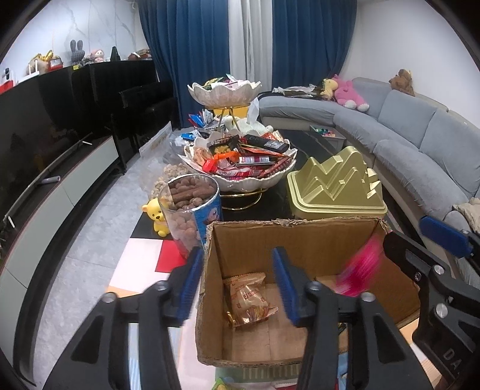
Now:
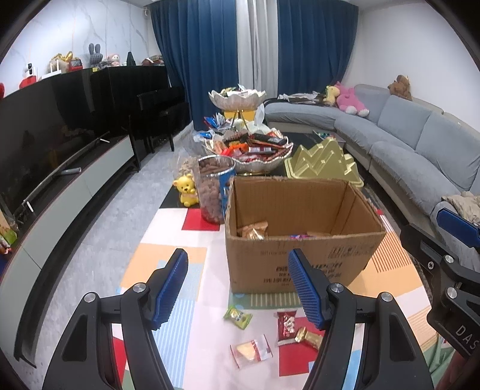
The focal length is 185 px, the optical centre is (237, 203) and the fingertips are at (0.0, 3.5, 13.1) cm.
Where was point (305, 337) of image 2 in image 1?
out of view
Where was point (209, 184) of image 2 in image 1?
[183, 217]
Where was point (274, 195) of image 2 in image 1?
[275, 241]
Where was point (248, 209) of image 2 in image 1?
[238, 259]
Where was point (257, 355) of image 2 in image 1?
out of view
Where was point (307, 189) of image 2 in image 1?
[324, 233]
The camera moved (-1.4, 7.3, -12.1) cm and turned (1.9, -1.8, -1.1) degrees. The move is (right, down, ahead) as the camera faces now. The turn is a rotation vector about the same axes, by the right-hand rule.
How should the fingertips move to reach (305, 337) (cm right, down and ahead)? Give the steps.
Match in image 1: out of view, so can't triangulate
Estimated depth ≈ 21.5 cm
Right of the camera ≈ 10.4 cm
Down from the camera ≈ 20.6 cm
From the fingertips = (right, down, depth) − fingertips = (10.4, 20.6, 21.5) − (0.0, 3.5, 13.1) = (10.4, 17.1, 8.4) cm
Would closing now pinch that exact spot? no
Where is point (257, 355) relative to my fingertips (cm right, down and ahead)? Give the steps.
Match in image 1: out of view, so can't triangulate
Estimated depth ≈ 20.3 cm
Right of the camera ≈ 2.9 cm
Down from the camera ≈ 22.4 cm
From the fingertips = (right, down, depth) − fingertips = (2.9, 22.4, 20.3) − (0.0, 3.5, 13.1) = (2.9, 18.9, 7.2) cm
Would closing now pinch that exact spot? no
